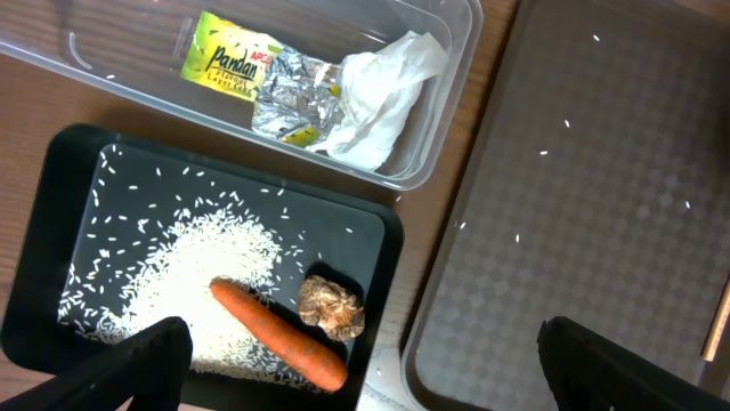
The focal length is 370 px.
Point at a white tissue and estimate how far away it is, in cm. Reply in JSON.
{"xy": [383, 74], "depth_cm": 28.2}
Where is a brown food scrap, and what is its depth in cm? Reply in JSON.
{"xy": [331, 307], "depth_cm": 30.4}
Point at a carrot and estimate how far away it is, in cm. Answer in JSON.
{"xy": [302, 353], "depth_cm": 30.1}
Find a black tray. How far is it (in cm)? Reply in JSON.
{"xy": [43, 347], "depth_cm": 29.3}
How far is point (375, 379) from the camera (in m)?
0.333
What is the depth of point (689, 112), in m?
0.337
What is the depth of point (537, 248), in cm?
33.4
